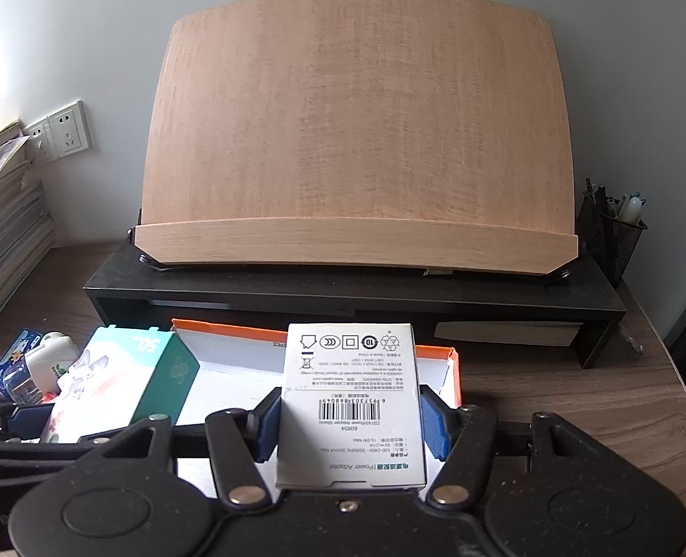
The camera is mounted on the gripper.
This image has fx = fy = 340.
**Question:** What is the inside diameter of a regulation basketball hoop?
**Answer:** A regulation basketball hoop is 18 inches across on the inside.

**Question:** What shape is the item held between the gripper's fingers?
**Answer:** A rectangular box

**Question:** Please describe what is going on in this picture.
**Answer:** A gripper is holding a white power adapter box above an open box with orange edges on a wooden desk. Behind it, a wooden board stands on a low black riser, with a mesh pen holder to the right. A teal and white box, some small items and a stack of papers are on the left.

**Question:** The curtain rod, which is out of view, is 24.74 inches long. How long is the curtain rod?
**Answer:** The curtain rod is 24.74 inches long.

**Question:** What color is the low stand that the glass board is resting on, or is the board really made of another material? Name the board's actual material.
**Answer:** Wood

**Question:** Between the pen holder at column 608, row 236 and the black riser at column 347, row 296, what's the distance?
**Answer:** 0.330m.

